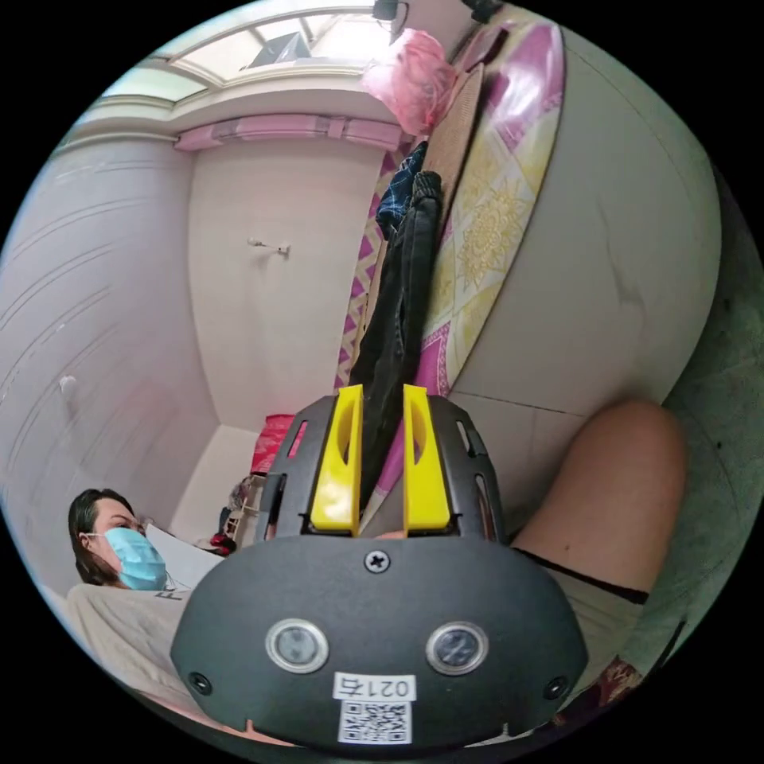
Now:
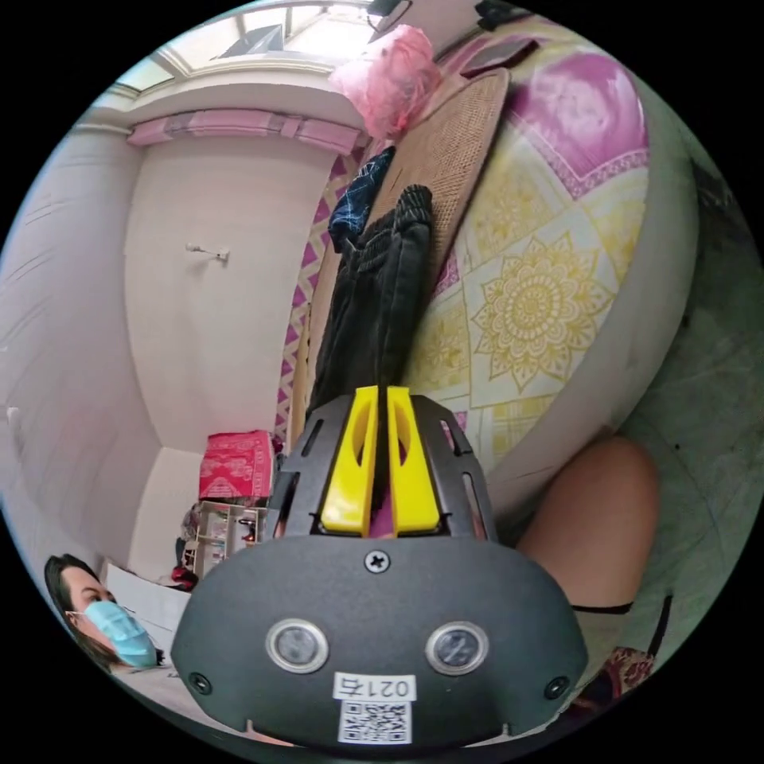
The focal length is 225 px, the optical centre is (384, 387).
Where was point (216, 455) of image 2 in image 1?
[272, 434]
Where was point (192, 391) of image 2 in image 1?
[254, 373]
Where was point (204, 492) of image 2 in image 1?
[256, 467]
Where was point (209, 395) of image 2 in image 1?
[270, 378]
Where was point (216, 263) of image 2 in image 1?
[278, 256]
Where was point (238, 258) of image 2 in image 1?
[298, 251]
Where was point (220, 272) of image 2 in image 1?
[281, 264]
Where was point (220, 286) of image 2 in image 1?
[282, 277]
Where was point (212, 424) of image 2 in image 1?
[272, 405]
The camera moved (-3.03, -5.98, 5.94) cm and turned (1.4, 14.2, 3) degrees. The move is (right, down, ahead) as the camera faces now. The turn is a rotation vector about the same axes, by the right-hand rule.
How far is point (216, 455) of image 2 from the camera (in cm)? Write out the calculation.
In image 1: (272, 434)
Lens distortion: too large to triangulate
Estimated depth ≈ 228.5 cm
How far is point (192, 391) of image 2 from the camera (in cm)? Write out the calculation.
In image 1: (254, 373)
Lens distortion: too large to triangulate
Estimated depth ≈ 202.0 cm
